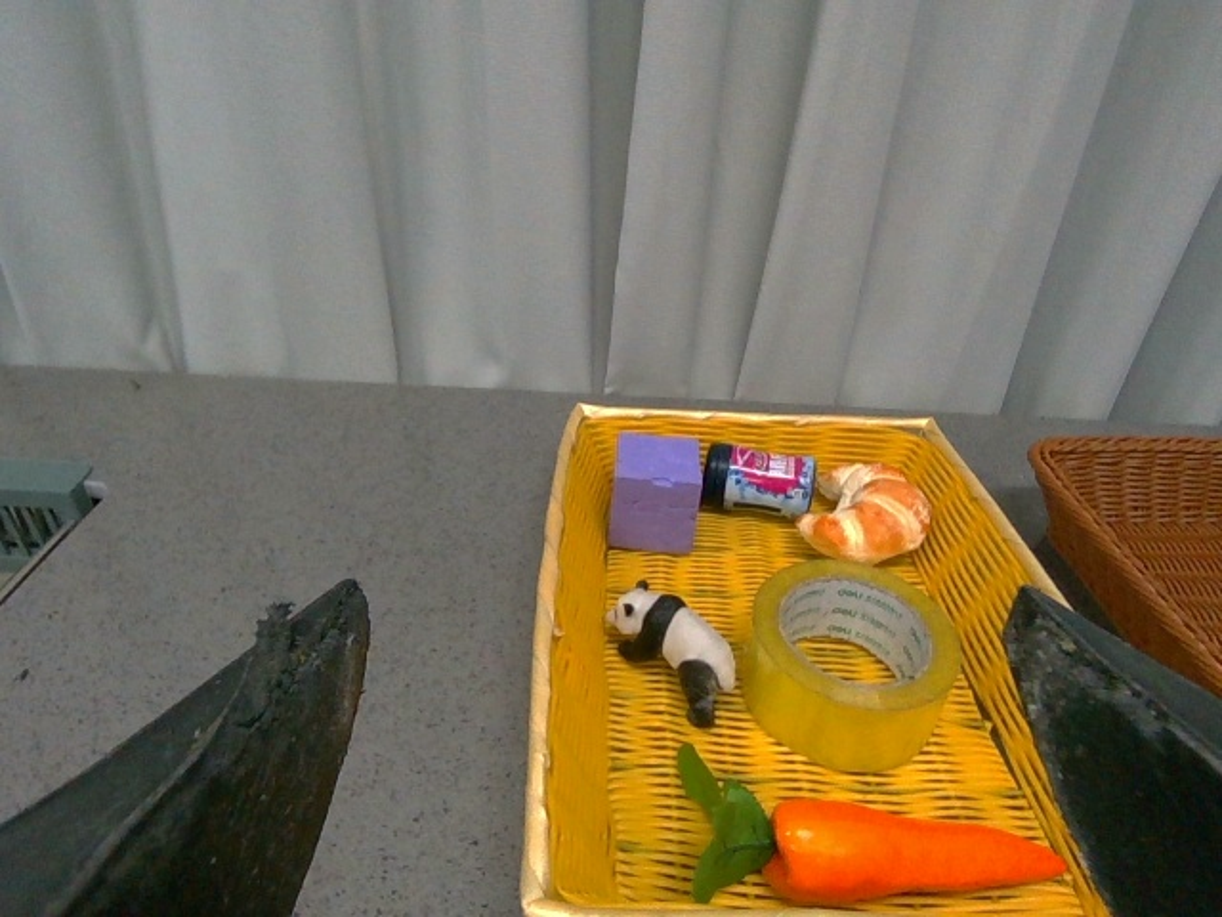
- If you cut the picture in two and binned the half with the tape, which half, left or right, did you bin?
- right
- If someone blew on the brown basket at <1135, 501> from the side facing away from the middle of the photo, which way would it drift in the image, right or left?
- left
